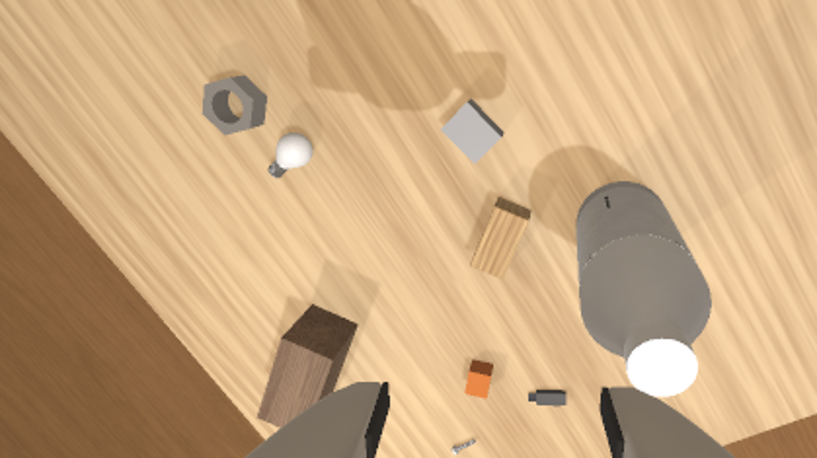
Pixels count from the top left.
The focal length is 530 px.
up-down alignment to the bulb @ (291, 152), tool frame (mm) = 16 up
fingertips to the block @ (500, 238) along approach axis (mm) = 240
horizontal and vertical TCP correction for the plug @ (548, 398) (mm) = 47 to the right and 197 down
